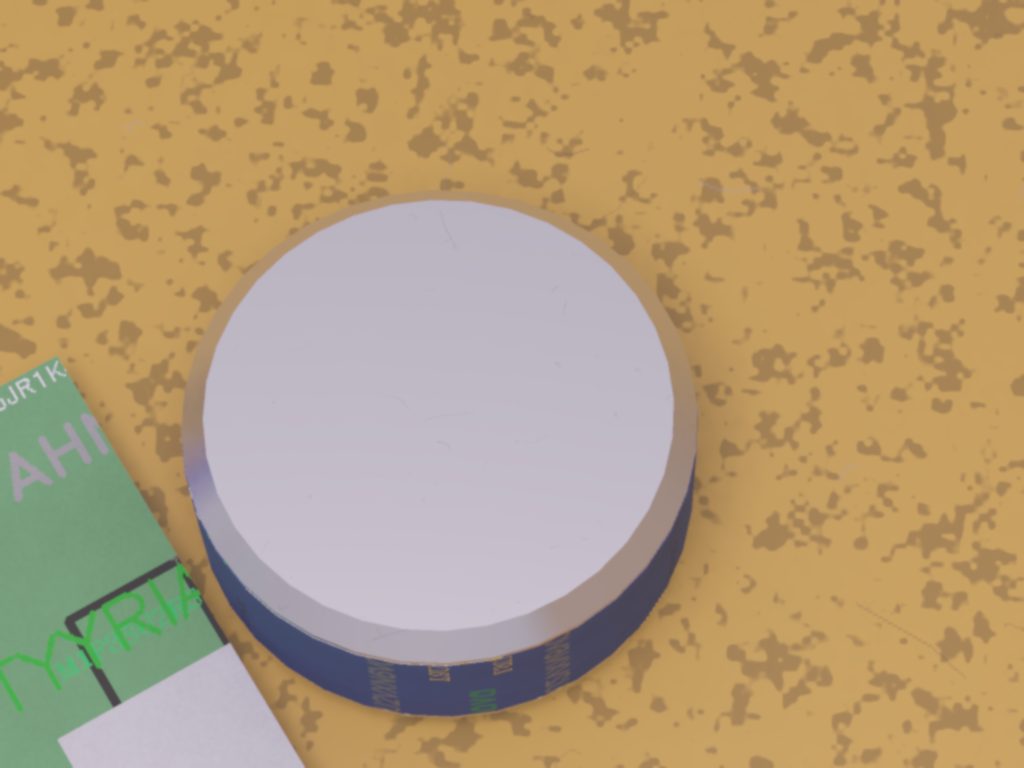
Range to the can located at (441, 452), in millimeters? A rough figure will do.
564
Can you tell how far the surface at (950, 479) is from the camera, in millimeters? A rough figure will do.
598
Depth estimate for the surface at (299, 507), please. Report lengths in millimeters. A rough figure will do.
560
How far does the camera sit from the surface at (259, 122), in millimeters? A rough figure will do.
629
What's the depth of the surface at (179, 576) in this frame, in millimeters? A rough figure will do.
583
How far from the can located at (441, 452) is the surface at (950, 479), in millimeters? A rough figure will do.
94
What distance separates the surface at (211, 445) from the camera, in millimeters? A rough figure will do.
565
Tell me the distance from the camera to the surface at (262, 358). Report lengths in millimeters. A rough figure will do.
571
